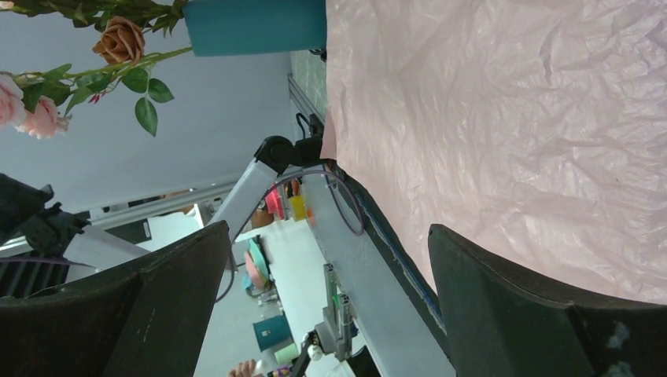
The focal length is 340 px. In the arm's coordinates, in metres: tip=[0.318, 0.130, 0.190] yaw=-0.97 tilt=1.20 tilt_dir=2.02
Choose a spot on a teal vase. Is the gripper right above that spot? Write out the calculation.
Teal vase: pixel (234, 27)
Where the gripper would land: (610, 145)
Gap right in the picture ≈ -0.424 m
Gap up in the picture ≈ -0.035 m (measured in the arm's xy plane; from this camera angle, the point appears above the landing spot)
Picture right, in the arm's axes = (cos(yaw), sin(yaw)) = (cos(-0.97), sin(-0.97)) = (0.565, -0.825)
Picture up, in the arm's axes = (-sin(yaw), cos(yaw)) = (0.825, 0.565)
Move = gap right × picture right + gap up × picture up = -0.424 × (0.565, -0.825) + (-0.035) × (0.825, 0.565) = (-0.268, 0.330) m
Goal = tip + move = (0.318, 0.130) + (-0.268, 0.330) = (0.050, 0.460) m
Distance to move = √((-0.268)² + 0.330²) = 0.425 m
Lined up (within 0.02 m)? 0.425 ≥ 0.02, so no
